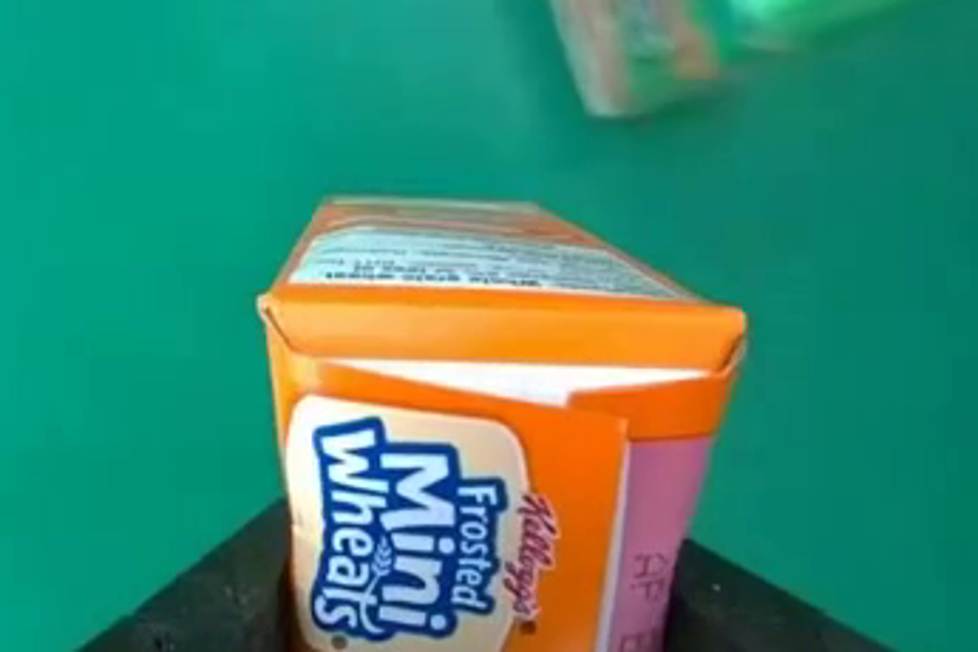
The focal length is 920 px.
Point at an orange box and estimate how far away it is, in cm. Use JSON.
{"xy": [506, 369], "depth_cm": 7.2}
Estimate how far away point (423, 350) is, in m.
0.072
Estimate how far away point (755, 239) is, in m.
0.254
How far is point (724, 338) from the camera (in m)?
0.073
